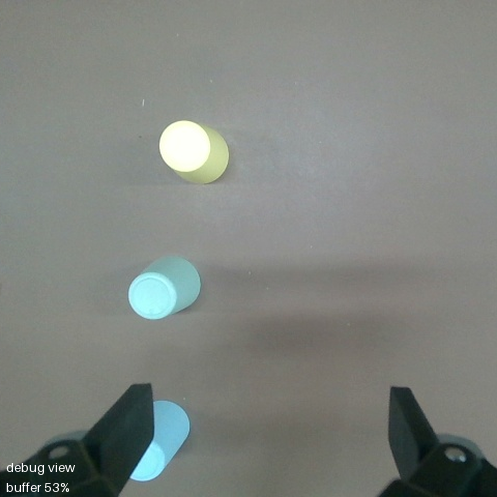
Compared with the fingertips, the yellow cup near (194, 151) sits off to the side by 0.106 metres left.
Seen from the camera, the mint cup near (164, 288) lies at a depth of 0.461 metres.
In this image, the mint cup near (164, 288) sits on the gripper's left.
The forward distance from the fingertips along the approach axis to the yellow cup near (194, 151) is 0.298 metres.
